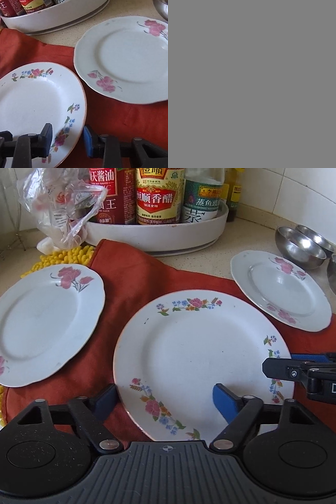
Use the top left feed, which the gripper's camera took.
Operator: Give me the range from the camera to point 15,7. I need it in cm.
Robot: Around 27.8 centimeters.
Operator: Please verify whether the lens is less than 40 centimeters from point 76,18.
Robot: Yes.
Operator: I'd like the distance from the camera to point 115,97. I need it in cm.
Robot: Roughly 16.5 centimeters.
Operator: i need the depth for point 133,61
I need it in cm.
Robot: 20.6 centimeters or so.
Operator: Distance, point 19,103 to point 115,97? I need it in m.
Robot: Best guess: 0.124 meters.
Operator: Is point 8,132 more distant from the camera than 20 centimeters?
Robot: No.
